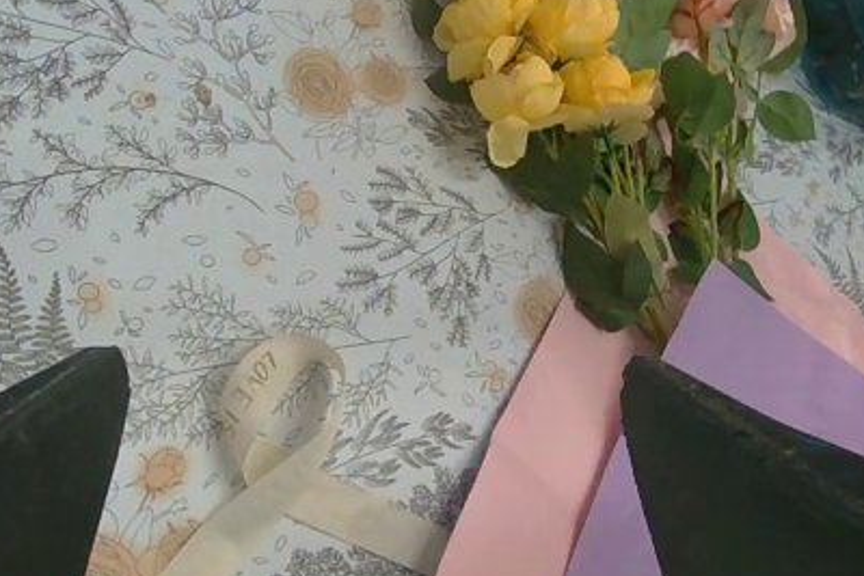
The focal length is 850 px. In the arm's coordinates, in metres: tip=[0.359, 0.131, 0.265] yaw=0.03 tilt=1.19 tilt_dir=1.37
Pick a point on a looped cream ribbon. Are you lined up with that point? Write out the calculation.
Looped cream ribbon: at (288, 482)
Going straight down, the gripper lands at: (86, 437)
Offset right in the image ≈ 0.088 m
Offset up in the image ≈ -0.018 m
Image right, in the arm's axes = (cos(yaw), sin(yaw)) = (cos(0.03), sin(0.03)) = (1.000, 0.030)
Image up, in the arm's axes = (-sin(yaw), cos(yaw)) = (-0.030, 1.000)
Move = offset right · image right + offset up · image up = 0.088 · (1.000, 0.030) + (-0.018) · (-0.030, 1.000) = (0.089, -0.015) m
Goal = tip + move = (0.359, 0.131) + (0.089, -0.015) = (0.448, 0.116) m
Length of the move = √(0.089² + (-0.015)²) = 0.090 m
Lined up (within 0.02 m)? 0.090 ≥ 0.02, so no
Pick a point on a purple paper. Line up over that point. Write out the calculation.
Purple paper: at (737, 346)
Going straight down, the gripper lands at: (86, 437)
Offset right in the image ≈ 0.385 m
Offset up in the image ≈ 0.068 m
Image right, in the arm's axes = (cos(yaw), sin(yaw)) = (cos(0.03), sin(0.03)) = (1.000, 0.030)
Image up, in the arm's axes = (-sin(yaw), cos(yaw)) = (-0.030, 1.000)
Move = offset right · image right + offset up · image up = 0.385 · (1.000, 0.030) + 0.068 · (-0.030, 1.000) = (0.383, 0.080) m
Goal = tip + move = (0.359, 0.131) + (0.383, 0.080) = (0.742, 0.211) m
Length of the move = √(0.383² + 0.080²) = 0.391 m
Lined up before the move (within 0.02 m)? 0.391 ≥ 0.02, so no
